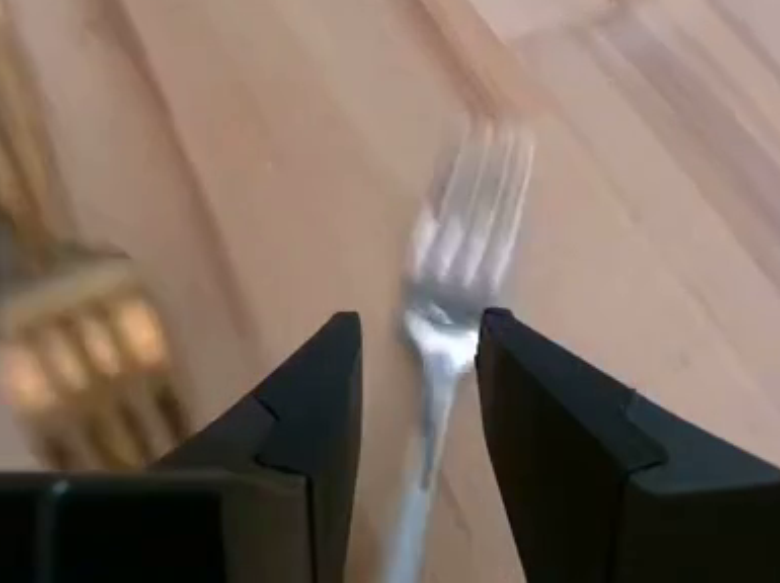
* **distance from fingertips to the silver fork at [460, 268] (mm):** 42
